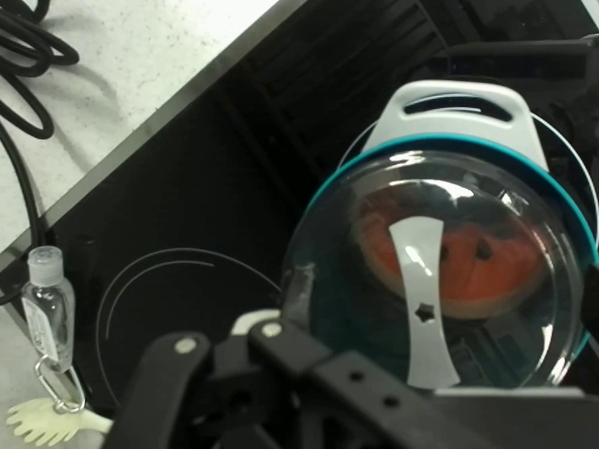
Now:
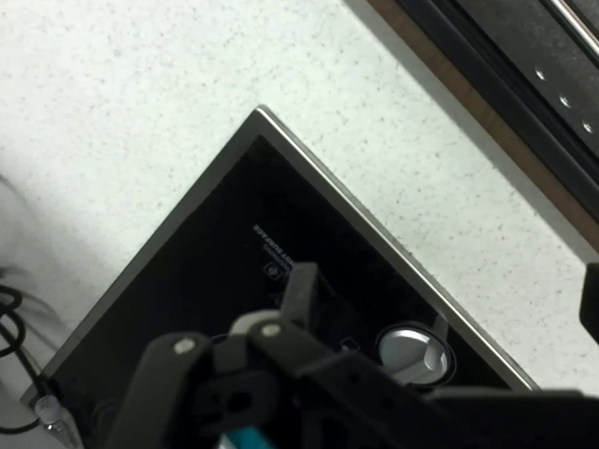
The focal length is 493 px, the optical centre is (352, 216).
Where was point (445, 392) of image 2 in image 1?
on the gripper
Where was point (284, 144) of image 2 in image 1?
out of view
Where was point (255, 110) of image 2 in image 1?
out of view
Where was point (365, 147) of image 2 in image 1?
out of view
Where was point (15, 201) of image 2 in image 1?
out of view
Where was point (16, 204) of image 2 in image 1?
out of view
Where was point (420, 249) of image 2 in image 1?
out of view
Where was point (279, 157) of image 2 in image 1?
out of view
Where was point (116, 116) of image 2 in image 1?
out of view
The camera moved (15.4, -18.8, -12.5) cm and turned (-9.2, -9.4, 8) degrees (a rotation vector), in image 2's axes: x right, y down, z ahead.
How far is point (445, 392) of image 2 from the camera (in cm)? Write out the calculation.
Same point in image 1: it moves with the camera, so can't triangulate
Depth by eye ≈ 9.8 cm
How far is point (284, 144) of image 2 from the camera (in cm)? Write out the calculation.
Same point in image 1: out of view, so can't triangulate
Depth by eye ≈ 25.9 cm
